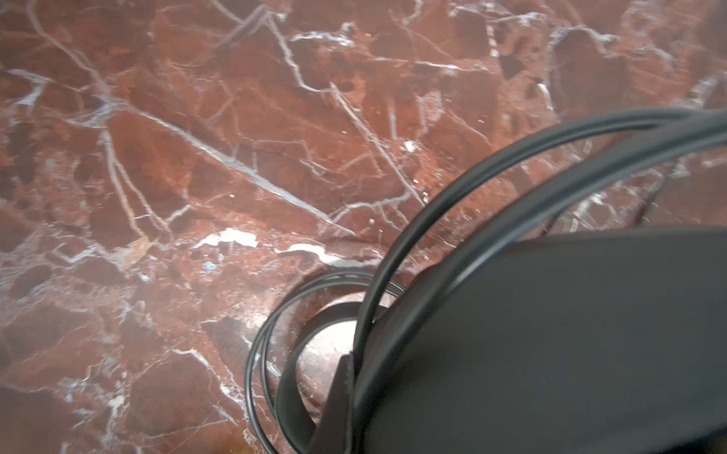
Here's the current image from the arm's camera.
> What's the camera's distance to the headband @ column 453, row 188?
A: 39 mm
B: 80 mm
B: 80 mm
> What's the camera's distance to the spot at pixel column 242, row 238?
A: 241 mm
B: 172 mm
A: 241 mm
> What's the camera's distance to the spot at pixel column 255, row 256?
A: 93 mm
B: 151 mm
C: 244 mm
C: 244 mm
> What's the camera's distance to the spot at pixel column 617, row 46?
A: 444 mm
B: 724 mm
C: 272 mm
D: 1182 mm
C: 272 mm
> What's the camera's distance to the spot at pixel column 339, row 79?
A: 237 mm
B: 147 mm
A: 237 mm
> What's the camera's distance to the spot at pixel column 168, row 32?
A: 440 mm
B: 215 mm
B: 215 mm
